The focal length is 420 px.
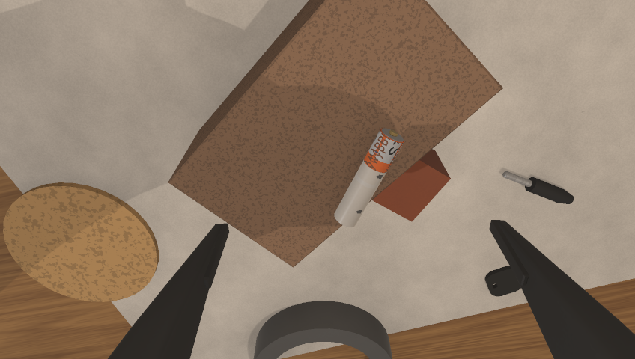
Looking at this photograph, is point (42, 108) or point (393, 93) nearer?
point (393, 93)

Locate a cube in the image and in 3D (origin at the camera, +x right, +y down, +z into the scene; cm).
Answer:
(415,187), at (4.9, 0.4, 21.2)

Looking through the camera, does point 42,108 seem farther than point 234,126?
Yes

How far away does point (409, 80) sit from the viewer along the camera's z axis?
15.8 centimetres

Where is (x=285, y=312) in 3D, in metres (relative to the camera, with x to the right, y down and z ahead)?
(-0.022, 0.093, 0.296)

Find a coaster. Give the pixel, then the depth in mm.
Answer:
[81, 241], 263 mm

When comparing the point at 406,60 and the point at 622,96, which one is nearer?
the point at 406,60

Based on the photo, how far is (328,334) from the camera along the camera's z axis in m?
0.278

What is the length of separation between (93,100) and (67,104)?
0.014 metres

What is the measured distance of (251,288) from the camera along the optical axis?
0.289m

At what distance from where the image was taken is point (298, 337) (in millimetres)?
279

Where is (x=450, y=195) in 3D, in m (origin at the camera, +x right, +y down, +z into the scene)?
(0.079, 0.010, 0.252)

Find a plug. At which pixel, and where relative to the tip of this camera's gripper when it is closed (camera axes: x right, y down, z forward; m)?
(541, 188), offset (0.112, -0.012, 0.082)

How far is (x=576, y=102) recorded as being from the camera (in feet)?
0.730

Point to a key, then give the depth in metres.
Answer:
(502,281), 0.283 metres

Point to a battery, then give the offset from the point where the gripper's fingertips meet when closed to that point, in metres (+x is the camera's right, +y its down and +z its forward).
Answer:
[368, 176], offset (0.005, -0.018, 0.010)

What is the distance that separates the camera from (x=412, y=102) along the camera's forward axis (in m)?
0.163

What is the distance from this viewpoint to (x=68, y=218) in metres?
0.254

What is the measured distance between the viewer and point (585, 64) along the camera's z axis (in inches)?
8.37

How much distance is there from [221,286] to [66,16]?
18.2 centimetres

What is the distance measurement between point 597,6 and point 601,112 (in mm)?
57

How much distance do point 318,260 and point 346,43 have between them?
0.162 meters

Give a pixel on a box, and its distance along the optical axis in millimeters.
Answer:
(329, 117), 166 millimeters
